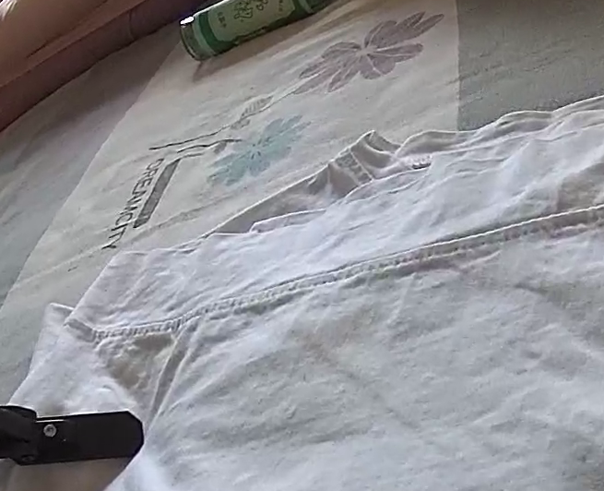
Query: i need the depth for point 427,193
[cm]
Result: about 27.7 centimeters
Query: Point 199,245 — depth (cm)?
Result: about 34.7 centimeters
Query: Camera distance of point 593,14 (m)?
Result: about 0.350 meters
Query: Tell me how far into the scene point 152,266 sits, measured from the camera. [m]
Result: about 0.353 meters
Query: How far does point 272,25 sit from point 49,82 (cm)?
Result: about 59.2 centimeters
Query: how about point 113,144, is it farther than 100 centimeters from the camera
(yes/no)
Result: no
